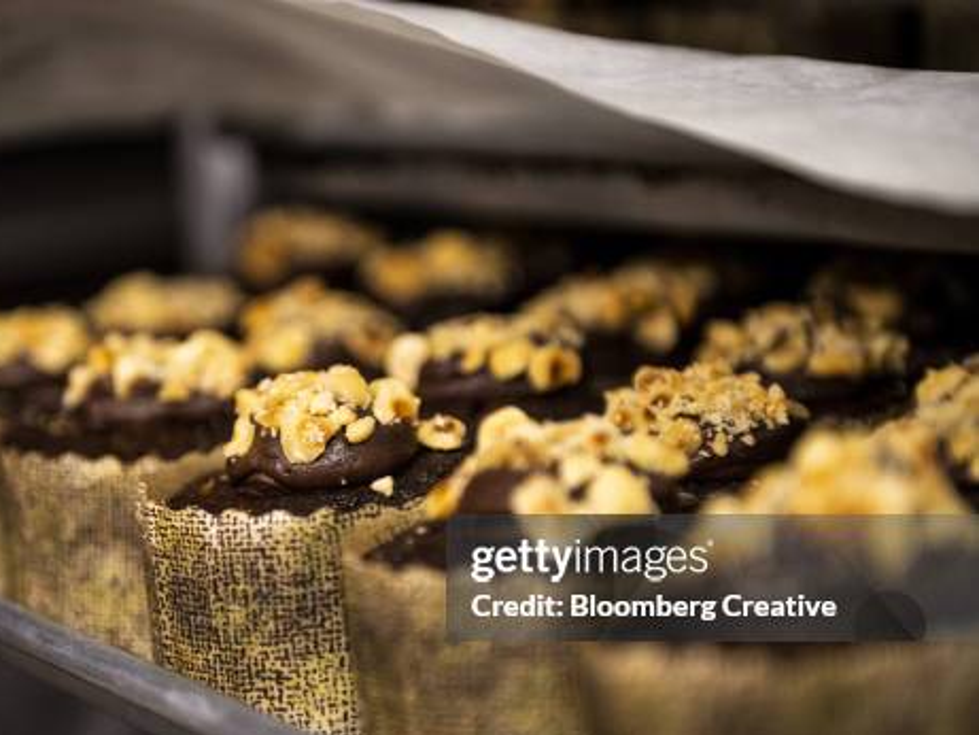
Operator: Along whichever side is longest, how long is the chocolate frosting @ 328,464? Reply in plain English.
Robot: At full length, the chocolate frosting @ 328,464 measures close to 45 millimeters.
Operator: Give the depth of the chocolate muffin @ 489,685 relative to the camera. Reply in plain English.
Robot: The chocolate muffin @ 489,685 lies at roughly 430 millimeters from the camera.
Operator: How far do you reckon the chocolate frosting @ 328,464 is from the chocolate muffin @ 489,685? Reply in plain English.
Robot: Straight-line distance, the chocolate frosting @ 328,464 to the chocolate muffin @ 489,685: 75 millimeters.
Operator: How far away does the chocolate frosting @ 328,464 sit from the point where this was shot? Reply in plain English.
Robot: The camera sees the chocolate frosting @ 328,464 at a depth of 479 millimeters.
